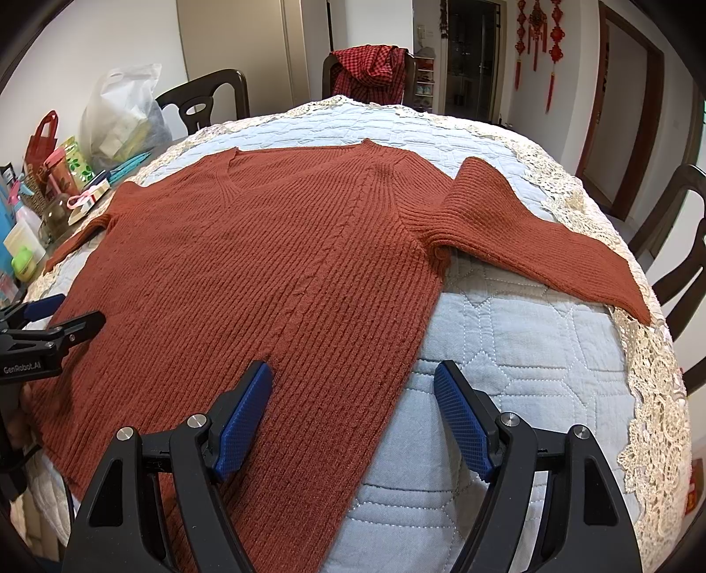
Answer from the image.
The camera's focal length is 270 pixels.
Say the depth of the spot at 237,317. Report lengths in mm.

134 mm.

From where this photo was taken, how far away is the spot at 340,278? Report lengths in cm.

14.7 cm.

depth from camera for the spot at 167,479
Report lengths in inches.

3.0 in.

